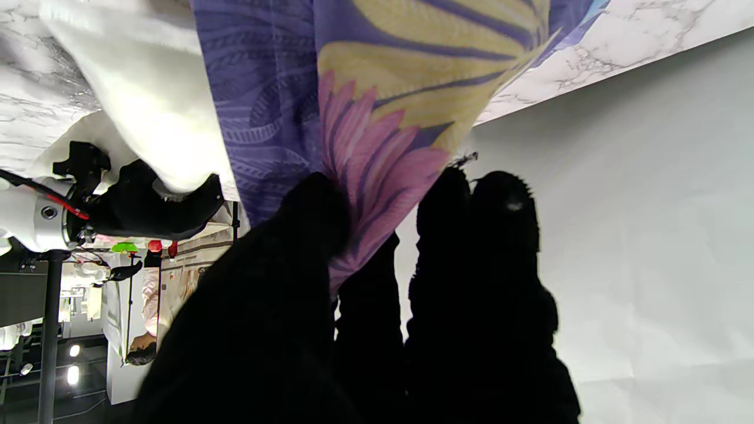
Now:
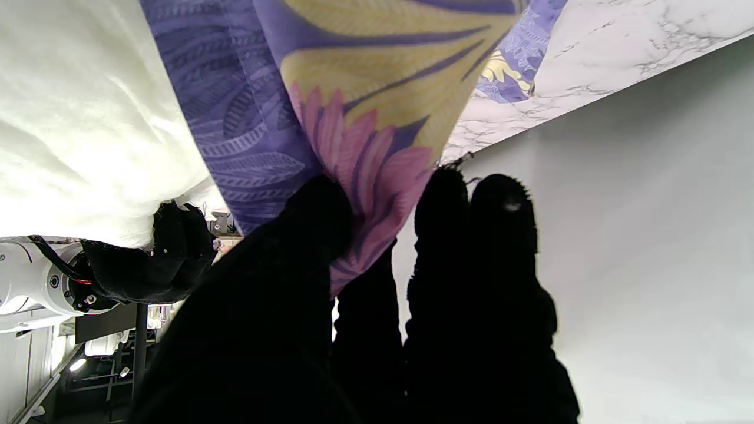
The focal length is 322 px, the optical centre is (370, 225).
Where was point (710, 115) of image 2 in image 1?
[607, 129]
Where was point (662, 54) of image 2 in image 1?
[575, 74]
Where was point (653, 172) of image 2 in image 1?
[563, 174]
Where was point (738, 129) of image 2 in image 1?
[626, 142]
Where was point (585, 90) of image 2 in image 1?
[514, 98]
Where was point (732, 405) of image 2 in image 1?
[611, 366]
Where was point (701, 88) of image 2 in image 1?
[602, 106]
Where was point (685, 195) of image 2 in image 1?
[585, 194]
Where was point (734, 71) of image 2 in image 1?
[627, 94]
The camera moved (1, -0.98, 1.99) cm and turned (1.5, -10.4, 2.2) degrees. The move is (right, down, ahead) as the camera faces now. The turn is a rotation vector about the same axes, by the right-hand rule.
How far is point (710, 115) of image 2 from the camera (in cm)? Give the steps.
In image 1: (607, 129)
Lens distortion: too large to triangulate
Depth by eye ≈ 35.6 cm
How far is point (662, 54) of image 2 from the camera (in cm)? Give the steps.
In image 1: (575, 74)
Lens distortion: small
Corrected for the turn = (575, 74) rotated by (-1.5, 10.4, -2.2) degrees = (658, 53)
Parallax in x = 658 - 662 = -4 px, too small to triangulate
Depth by eye ≈ 33.5 cm
